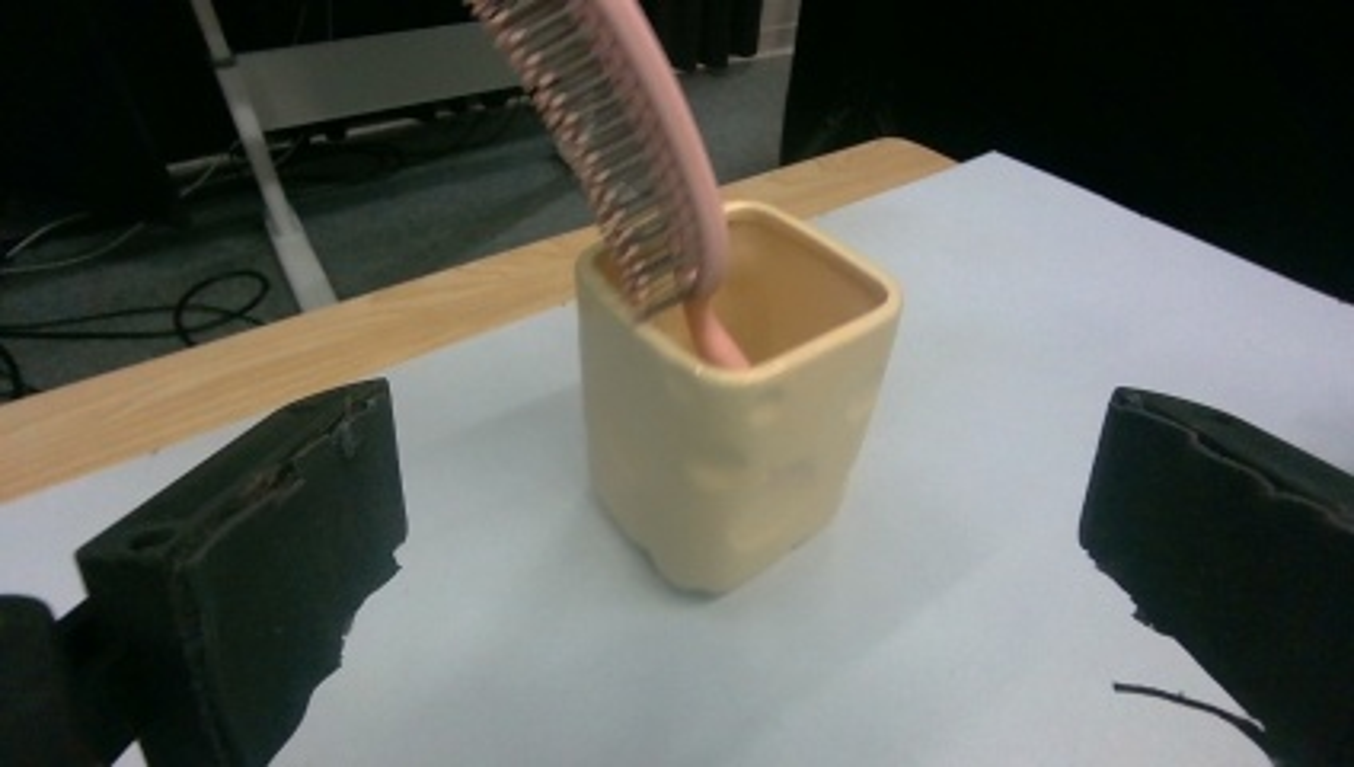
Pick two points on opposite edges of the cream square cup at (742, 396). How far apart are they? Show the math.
Real span ≈ 13.2 cm
Edges: (733, 202), (751, 573)
Span in the image = √((751 − 733)² + (573 − 202)²) = 371 px
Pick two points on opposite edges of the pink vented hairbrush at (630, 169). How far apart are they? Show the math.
Real span ≈ 2.9 cm
Edges: (588, 193), (698, 133)
Span in the image = √((698 − 588)² + (193 − 133)²) = 125 px
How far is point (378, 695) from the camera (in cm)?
22.4
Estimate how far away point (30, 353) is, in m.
1.265
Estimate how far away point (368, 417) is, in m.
0.079
